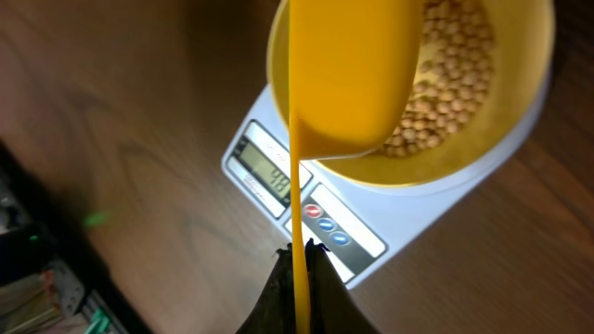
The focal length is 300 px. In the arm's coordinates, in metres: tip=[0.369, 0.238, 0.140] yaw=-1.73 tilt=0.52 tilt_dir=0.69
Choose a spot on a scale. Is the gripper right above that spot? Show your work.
Scale: at (366, 219)
Spot straight below the gripper: (366, 200)
Offset right in the image ≈ -0.001 m
Offset up in the image ≈ -0.014 m
Image right, in the arm's axes = (cos(yaw), sin(yaw)) = (cos(-1.73), sin(-1.73)) = (-0.159, -0.987)
Image up, in the arm's axes = (-sin(yaw), cos(yaw)) = (0.987, -0.159)
Move = offset right * image right + offset up * image up = -0.001 * (-0.159, -0.987) + (-0.014) * (0.987, -0.159) = (-0.014, 0.003) m
New position = tip + move = (0.369, 0.238) + (-0.014, 0.003) = (0.355, 0.241) m
Distance to move = sqrt((-0.014)^2 + 0.003^2) = 0.014 m
Lined up (within 0.02 m)? 0.014 < 0.02, so yes
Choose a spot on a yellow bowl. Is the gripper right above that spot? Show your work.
Yellow bowl: at (485, 130)
Spot straight below the gripper: (366, 200)
Offset right in the image ≈ 0.065 m
Offset up in the image ≈ 0.048 m
Image right, in the arm's axes = (cos(yaw), sin(yaw)) = (cos(-1.73), sin(-1.73)) = (-0.159, -0.987)
Image up, in the arm's axes = (-sin(yaw), cos(yaw)) = (0.987, -0.159)
Move = offset right * image right + offset up * image up = 0.065 * (-0.159, -0.987) + 0.048 * (0.987, -0.159) = (0.037, -0.072) m
New position = tip + move = (0.369, 0.238) + (0.037, -0.072) = (0.406, 0.166) m
Distance to move = sqrt(0.037^2 + (-0.072)^2) = 0.081 m
Lined up (within 0.02 m)? 0.081 >= 0.02, so no
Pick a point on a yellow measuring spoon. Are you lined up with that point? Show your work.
Yellow measuring spoon: at (354, 36)
Spot straight below the gripper: (366, 200)
Offset right in the image ≈ 0.016 m, ignoring height (the point only appears left of the landing spot because of the viewpoint)
Offset up in the image ≈ 0.073 m
Image right, in the arm's axes = (cos(yaw), sin(yaw)) = (cos(-1.73), sin(-1.73)) = (-0.159, -0.987)
Image up, in the arm's axes = (-sin(yaw), cos(yaw)) = (0.987, -0.159)
Move = offset right * image right + offset up * image up = 0.016 * (-0.159, -0.987) + 0.073 * (0.987, -0.159) = (0.070, -0.027) m
New position = tip + move = (0.369, 0.238) + (0.070, -0.027) = (0.439, 0.211) m
Distance to move = sqrt(0.070^2 + (-0.027)^2) = 0.075 m
Lined up (within 0.02 m)? 0.075 >= 0.02, so no
